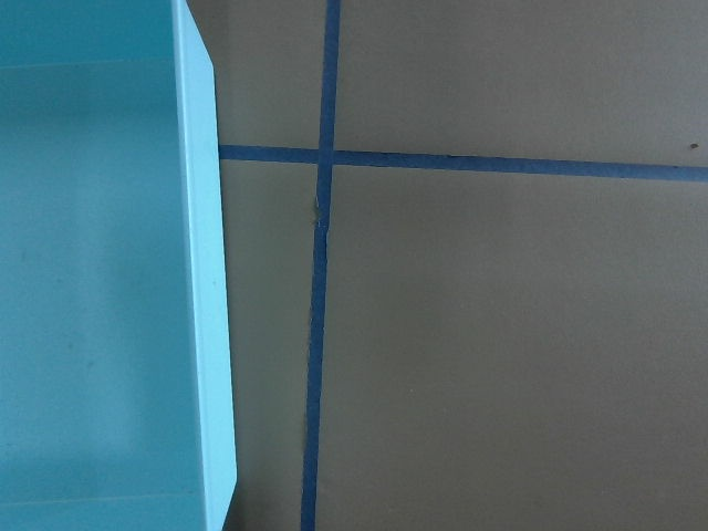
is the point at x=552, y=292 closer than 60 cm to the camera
Yep
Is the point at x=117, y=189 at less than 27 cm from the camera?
Nope
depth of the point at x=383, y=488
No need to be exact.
36 cm
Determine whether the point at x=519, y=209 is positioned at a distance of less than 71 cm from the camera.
Yep
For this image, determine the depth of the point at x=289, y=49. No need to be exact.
36 cm
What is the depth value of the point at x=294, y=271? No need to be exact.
36 cm
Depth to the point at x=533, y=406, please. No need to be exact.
36 cm
